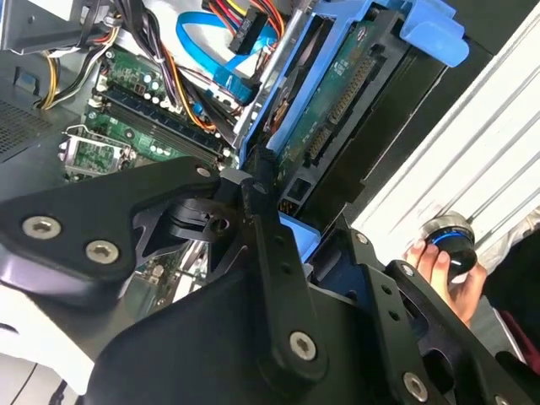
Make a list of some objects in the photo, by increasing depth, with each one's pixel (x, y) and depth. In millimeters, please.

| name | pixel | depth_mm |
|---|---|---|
| black power connector | [243, 42] | 173 |
| black RAM module | [144, 116] | 338 |
| green computer motherboard | [107, 140] | 379 |

